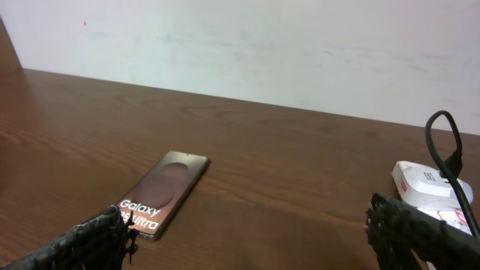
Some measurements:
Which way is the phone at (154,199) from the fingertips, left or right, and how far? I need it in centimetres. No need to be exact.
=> left 11 centimetres
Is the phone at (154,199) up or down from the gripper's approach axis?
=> down
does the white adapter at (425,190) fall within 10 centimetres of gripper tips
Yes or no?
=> no
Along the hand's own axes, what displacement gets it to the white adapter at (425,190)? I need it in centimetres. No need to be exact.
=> right 22 centimetres, down 11 centimetres and forward 16 centimetres
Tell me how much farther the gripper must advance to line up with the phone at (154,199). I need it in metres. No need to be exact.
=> around 0.19 metres
